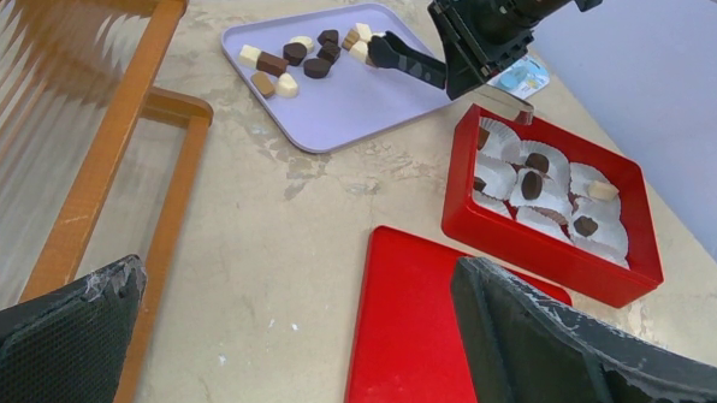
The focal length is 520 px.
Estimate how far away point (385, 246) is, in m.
0.550
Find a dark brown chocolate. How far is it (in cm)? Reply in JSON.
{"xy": [315, 66], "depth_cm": 67.3}
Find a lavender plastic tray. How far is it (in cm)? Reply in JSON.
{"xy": [348, 106], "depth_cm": 66.5}
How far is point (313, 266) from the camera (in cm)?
51.4
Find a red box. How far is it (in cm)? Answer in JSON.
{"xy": [486, 230], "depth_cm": 56.3}
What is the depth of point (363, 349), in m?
0.473
